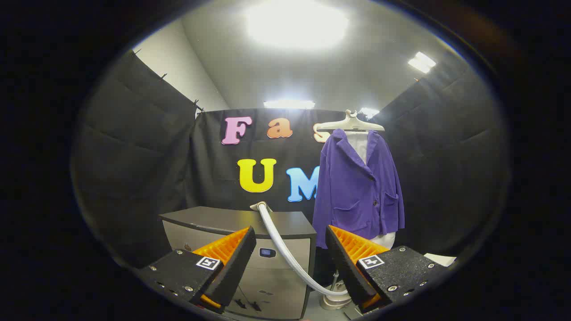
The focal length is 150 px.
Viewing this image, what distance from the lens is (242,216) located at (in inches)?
21.30

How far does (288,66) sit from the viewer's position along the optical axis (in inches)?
71.23

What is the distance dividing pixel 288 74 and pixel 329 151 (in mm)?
2227

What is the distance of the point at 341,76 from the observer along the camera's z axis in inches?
79.52

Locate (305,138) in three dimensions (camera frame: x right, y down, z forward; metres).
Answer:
(0.141, -0.287, 1.283)

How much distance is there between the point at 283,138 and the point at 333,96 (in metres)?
2.30

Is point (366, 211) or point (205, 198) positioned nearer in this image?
point (366, 211)

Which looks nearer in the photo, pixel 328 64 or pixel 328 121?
pixel 328 121

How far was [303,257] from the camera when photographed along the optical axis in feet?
1.08

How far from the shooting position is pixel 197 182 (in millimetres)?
1008

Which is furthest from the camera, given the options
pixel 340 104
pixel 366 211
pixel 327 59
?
pixel 340 104

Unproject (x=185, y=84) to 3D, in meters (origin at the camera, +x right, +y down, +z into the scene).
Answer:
(-1.242, -1.130, 1.126)

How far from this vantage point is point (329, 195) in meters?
0.57

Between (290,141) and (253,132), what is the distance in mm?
343

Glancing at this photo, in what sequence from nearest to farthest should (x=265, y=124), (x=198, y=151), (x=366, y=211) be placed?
1. (x=366, y=211)
2. (x=198, y=151)
3. (x=265, y=124)

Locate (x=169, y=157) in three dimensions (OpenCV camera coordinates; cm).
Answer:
(-91.9, -8.0, 83.6)

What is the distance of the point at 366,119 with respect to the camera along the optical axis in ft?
4.91

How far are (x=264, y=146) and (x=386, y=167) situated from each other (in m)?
0.95

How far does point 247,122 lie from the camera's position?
124.8 centimetres

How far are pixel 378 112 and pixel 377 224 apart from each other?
143.1 centimetres

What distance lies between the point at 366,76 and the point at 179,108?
9.328ft

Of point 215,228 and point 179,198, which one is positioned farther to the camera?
point 179,198

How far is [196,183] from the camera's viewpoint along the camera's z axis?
1008 millimetres
